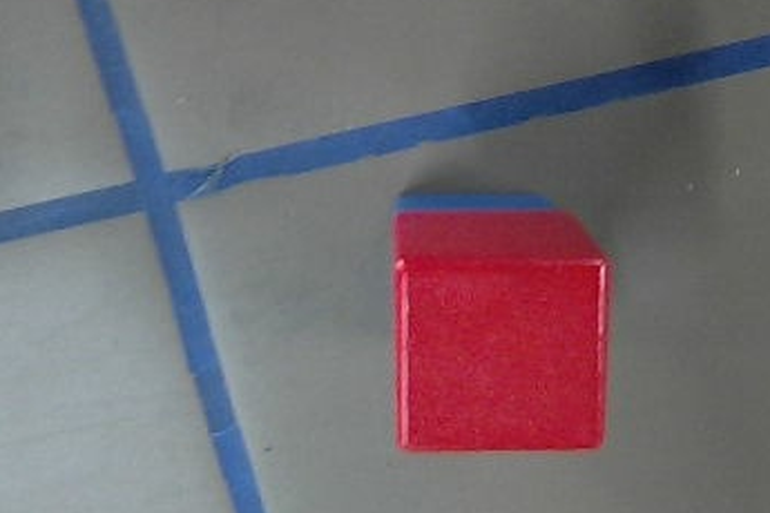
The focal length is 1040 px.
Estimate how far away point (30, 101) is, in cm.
32.0
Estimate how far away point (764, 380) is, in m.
0.352
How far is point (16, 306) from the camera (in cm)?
33.6
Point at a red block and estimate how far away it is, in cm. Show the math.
Location: (503, 299)
Endpoints: (396, 323), (605, 323)
Span in pixels = 605 - 396 = 209 px
Physical span ≈ 4.9 cm
Depth = focal length × physical span / span in pixels = 1040 × 4.9 / 209 = 24.4 cm
